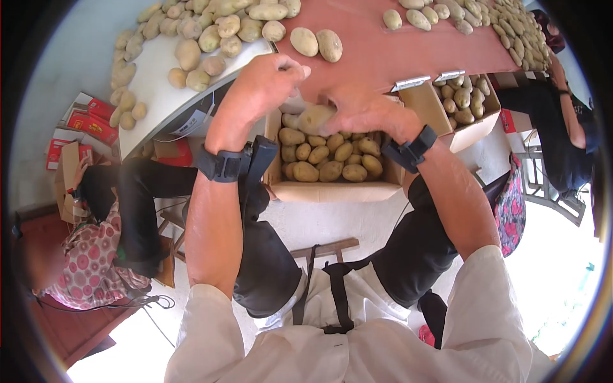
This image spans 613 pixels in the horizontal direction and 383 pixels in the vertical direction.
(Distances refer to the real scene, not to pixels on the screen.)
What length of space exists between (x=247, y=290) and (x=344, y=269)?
23.3cm

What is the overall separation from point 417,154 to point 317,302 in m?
0.341

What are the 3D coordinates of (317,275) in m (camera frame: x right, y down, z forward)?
(0.026, 0.200, 0.451)

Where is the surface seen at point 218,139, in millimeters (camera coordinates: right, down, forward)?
(-89, -54, 177)

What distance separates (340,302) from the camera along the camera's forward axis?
0.356 meters

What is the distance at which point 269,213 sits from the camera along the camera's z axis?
81.9 cm

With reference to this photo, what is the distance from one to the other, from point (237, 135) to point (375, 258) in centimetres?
39.5

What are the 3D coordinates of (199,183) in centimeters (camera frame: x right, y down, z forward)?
(-12.2, -1.1, 19.8)

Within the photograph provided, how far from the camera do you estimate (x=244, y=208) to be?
11.06 inches

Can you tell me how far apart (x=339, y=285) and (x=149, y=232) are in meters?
0.669

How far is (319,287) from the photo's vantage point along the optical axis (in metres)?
0.428

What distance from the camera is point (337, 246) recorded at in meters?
0.794

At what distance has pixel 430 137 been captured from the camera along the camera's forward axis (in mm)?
206

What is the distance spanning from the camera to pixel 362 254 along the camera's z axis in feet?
2.627

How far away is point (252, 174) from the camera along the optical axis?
0.242 meters

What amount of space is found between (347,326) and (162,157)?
77.9 centimetres

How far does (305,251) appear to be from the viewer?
781 mm
